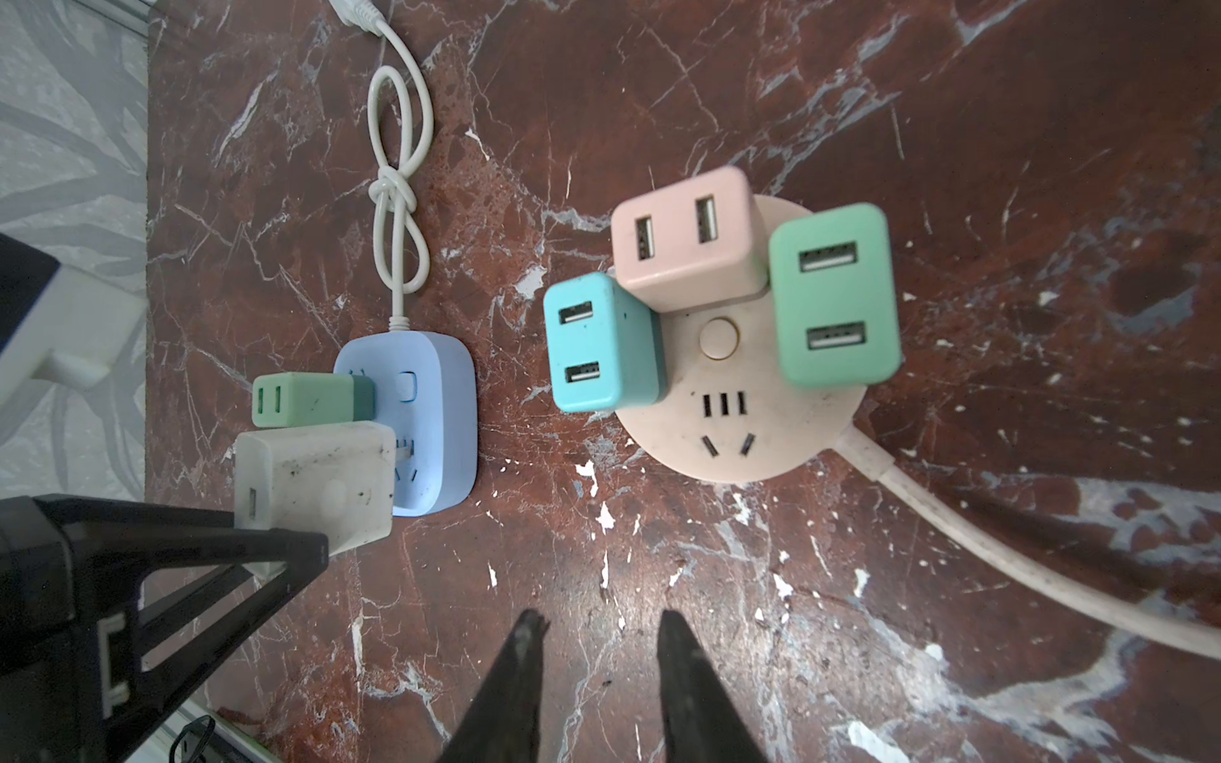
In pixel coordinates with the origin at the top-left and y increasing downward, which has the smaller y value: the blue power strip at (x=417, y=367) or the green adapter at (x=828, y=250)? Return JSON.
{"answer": "the green adapter"}

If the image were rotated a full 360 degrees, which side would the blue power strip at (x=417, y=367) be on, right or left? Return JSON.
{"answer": "left"}

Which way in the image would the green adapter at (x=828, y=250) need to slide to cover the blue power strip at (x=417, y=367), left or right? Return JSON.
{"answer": "left"}

